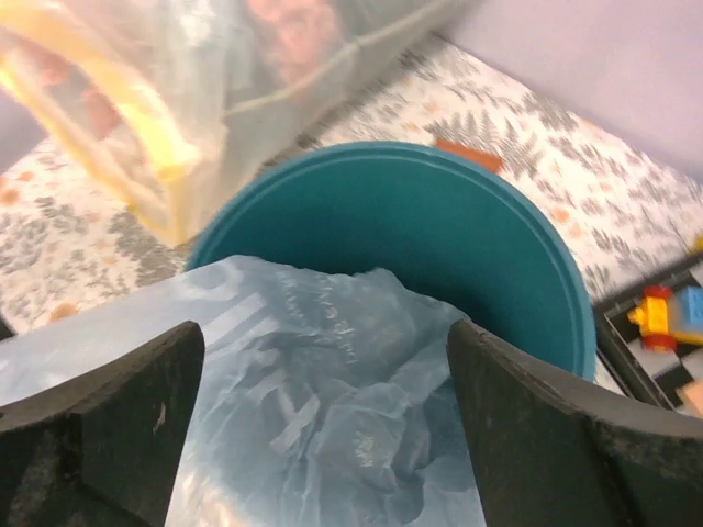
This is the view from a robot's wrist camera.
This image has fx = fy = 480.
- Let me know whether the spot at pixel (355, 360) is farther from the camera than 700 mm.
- no
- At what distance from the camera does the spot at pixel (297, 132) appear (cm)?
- roughly 57.5 cm
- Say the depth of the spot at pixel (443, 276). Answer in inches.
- roughly 15.9 in
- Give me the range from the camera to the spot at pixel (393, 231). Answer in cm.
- roughly 37.8 cm
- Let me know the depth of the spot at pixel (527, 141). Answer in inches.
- roughly 25.0 in
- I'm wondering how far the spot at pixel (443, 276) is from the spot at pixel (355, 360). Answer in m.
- roughly 0.122 m
